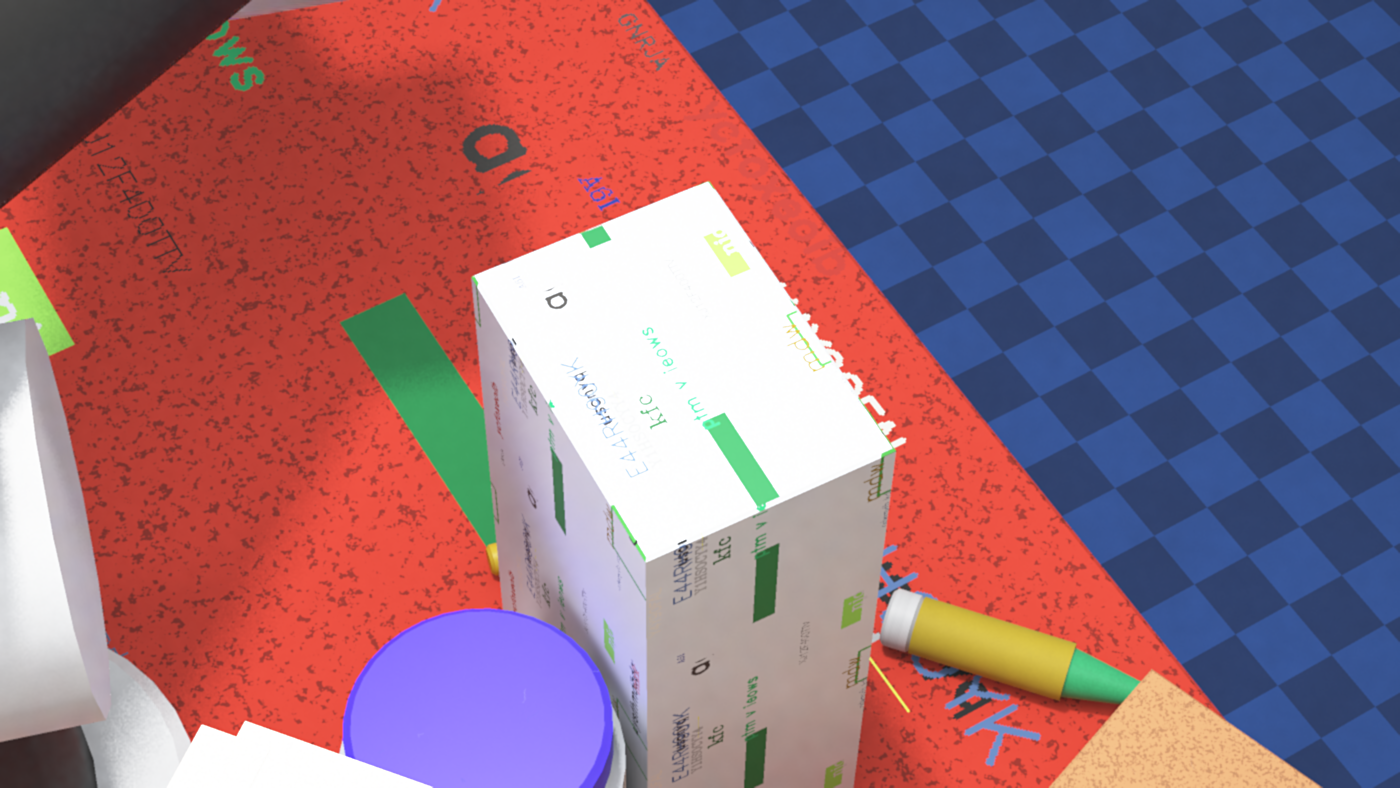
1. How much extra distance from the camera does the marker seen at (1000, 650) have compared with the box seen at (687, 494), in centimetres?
about 16 centimetres
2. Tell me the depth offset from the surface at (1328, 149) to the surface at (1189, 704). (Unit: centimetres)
about -106 centimetres
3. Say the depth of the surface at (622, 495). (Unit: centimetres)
about 58 centimetres
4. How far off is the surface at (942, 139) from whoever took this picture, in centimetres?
about 176 centimetres
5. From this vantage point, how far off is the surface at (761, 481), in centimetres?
about 58 centimetres
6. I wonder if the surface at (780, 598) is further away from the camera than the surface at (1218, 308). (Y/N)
N
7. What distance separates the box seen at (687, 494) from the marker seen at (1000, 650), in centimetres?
about 19 centimetres
